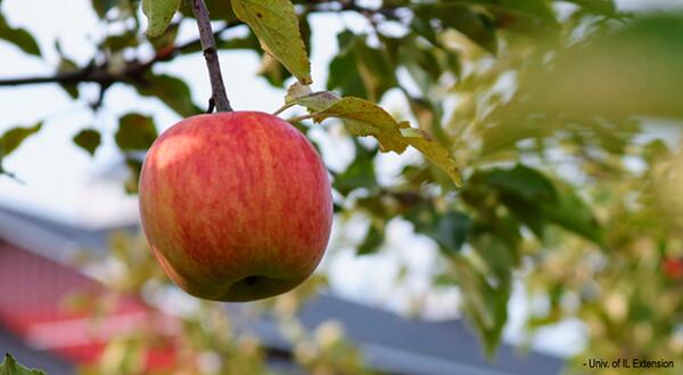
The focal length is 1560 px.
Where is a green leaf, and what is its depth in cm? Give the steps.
Pixel: (379, 128)
Opposite edges: (290, 94), (457, 164)
Size in the image = sqrt((457 - 290)**2 + (164 - 94)**2) = 181 px
Real size ~ 7.0 cm
Depth = focal length * real size / size in the image = 1560 * 7.0 / 181 = 60.3 cm
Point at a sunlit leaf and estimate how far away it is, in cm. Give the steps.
Pixel: (483, 302)
Opposite edges: (461, 257), (499, 343)
Size in the image = sqrt((499 - 461)**2 + (343 - 257)**2) = 94 px
Real size ~ 6.0 cm
Depth = focal length * real size / size in the image = 1560 * 6.0 / 94 = 99.6 cm
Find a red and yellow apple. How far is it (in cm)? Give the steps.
Pixel: (236, 205)
Opposite edges: (154, 144), (315, 265)
Size in the image = sqrt((315 - 154)**2 + (265 - 144)**2) = 201 px
Real size ~ 7.8 cm
Depth = focal length * real size / size in the image = 1560 * 7.8 / 201 = 60.5 cm
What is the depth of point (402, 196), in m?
0.986
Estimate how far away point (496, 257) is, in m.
0.965
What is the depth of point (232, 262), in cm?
59.1
